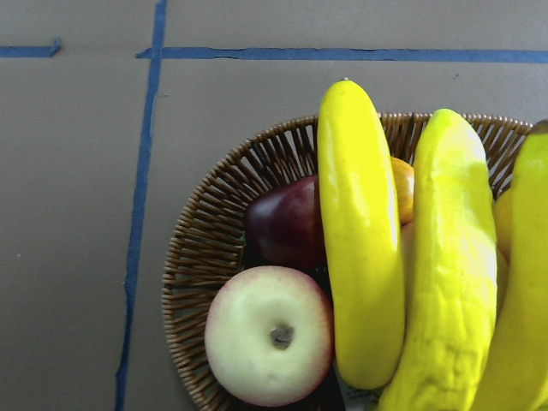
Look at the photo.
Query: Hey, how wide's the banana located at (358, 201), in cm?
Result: ~3.7 cm.
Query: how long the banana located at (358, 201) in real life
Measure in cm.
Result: ~17.1 cm.
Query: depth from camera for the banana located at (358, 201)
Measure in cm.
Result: ~19.6 cm.
